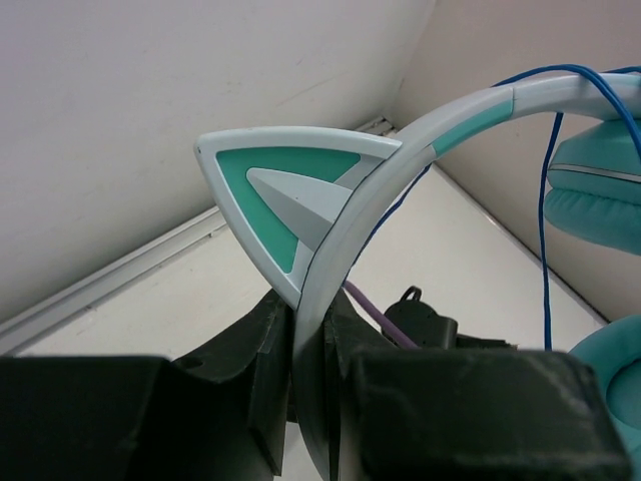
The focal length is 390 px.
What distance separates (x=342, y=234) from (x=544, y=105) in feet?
0.22

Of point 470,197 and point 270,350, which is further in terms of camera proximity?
point 470,197

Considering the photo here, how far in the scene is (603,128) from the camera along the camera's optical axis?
11.5 centimetres

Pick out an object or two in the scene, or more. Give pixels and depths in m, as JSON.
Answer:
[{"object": "cat ear", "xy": [285, 196], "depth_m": 0.105}]

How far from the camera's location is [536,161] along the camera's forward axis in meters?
0.76

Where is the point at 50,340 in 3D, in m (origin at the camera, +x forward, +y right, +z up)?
(0.519, -0.366, -0.127)

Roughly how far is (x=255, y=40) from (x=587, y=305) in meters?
0.79

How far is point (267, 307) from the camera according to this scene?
114 mm

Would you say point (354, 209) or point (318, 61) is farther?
point (318, 61)

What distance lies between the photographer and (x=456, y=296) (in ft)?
2.34

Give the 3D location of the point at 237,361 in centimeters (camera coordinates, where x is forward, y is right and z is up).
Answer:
(7.4, -1.6, -2.2)

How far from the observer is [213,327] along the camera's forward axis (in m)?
0.58

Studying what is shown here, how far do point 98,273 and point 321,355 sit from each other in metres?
0.59

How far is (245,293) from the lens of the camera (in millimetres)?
620

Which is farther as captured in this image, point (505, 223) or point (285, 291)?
point (505, 223)

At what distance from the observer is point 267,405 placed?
8.5 centimetres

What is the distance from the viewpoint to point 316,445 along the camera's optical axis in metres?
0.11

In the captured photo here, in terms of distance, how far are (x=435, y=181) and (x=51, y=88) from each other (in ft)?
2.28
